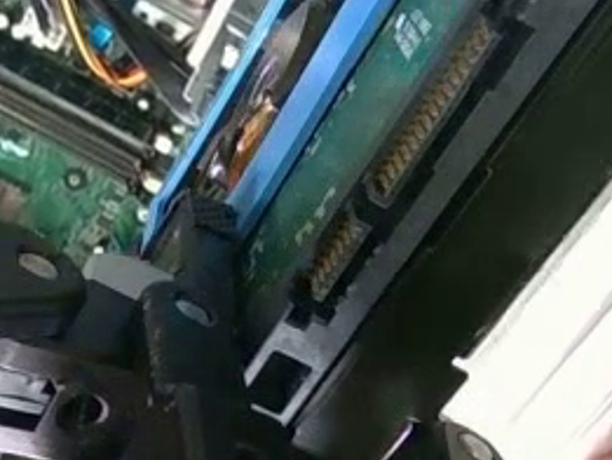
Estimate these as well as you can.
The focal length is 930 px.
Operator: Find the distance between the spot at (296, 249) and the camera. [cm] Tell me briefly.
Robot: About 13.6 cm.
Operator: Hey, which is nearer the camera, the spot at (411, 343) or the spot at (177, 144)? Tell me briefly.
Robot: Looks like the spot at (411, 343).
Operator: Tell me how far it is between the spot at (411, 343) and the spot at (399, 95). [cm] Tell me briefly.
Robot: Estimated: 3.4 cm.
Operator: Give me the range from the camera to the spot at (460, 141). [cm] Tell me briefly.
Robot: Roughly 12.3 cm from the viewpoint.
Operator: Tell me the distance from the camera to the spot at (399, 95). [cm] Tell me briefly.
Robot: It's about 12.8 cm away.
